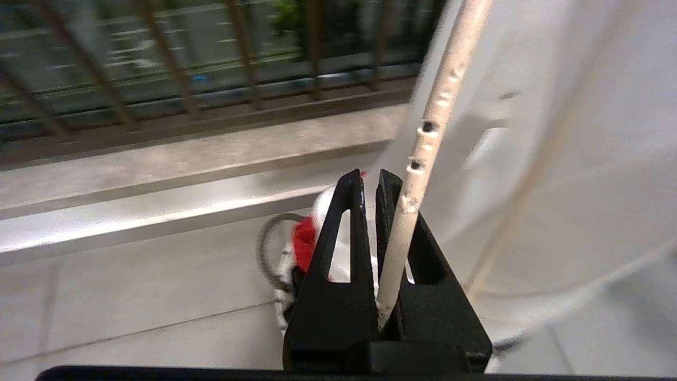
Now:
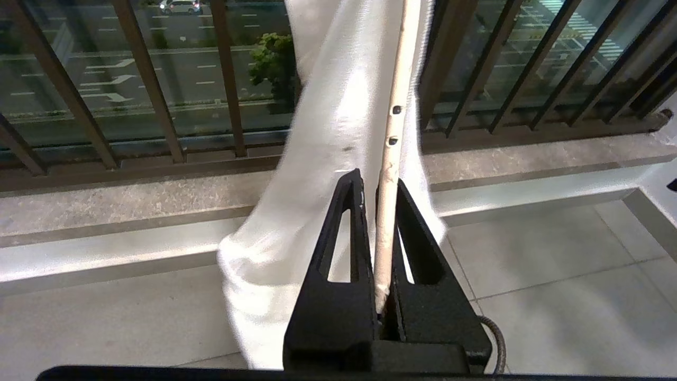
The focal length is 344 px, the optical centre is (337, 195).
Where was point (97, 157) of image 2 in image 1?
[118, 121]
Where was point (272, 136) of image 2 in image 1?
[289, 86]
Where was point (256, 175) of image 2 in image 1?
[275, 128]
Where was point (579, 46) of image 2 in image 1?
out of view
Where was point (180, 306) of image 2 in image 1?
[215, 260]
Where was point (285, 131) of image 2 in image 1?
[302, 80]
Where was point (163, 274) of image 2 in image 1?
[197, 231]
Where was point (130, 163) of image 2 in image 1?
[150, 124]
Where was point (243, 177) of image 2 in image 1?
[262, 131]
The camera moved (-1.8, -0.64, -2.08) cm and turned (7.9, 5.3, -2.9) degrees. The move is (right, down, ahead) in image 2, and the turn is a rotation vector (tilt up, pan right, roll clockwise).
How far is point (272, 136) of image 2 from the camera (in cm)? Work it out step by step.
In image 1: (289, 86)
Lens distortion: small
Corrected for the turn = (289, 86) rotated by (-7.9, -5.3, 2.9) degrees = (263, 132)
Disparity in x = 263 - 272 = -9 px, too small to triangulate
Depth by eye ≈ 79.2 cm
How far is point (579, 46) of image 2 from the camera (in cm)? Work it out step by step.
In image 1: out of view, so can't triangulate
Depth by eye ≈ 77.2 cm
